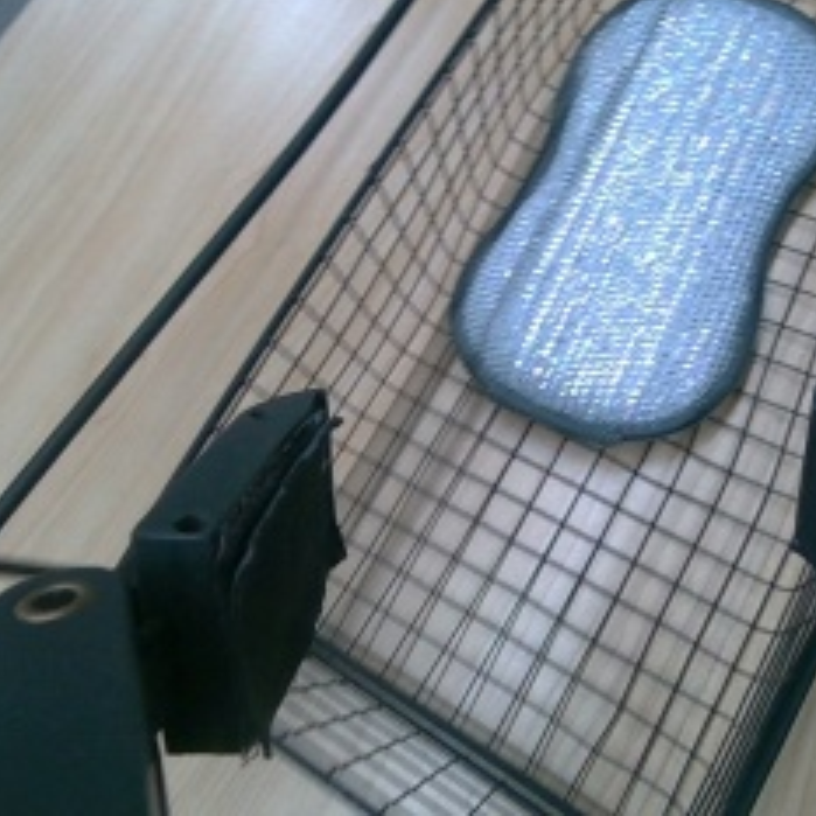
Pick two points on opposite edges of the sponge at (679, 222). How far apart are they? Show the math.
Actual size ≈ 8.3 cm
Opposite edges: (543, 154), (766, 265)
Apparent size = √((766 - 543)² + (265 - 154)²) = 249 px
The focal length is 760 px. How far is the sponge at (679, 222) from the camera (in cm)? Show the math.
Depth = focal length · actual size / apparent size = 760 · 8.3 / 249 = 25.3 cm
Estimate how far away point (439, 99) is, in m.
0.30
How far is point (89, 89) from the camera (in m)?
0.35
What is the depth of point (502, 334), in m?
0.24
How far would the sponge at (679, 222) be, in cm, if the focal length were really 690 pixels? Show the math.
Depth = focal length · actual size / apparent size = 690 · 8.3 / 249 = 23.0 cm
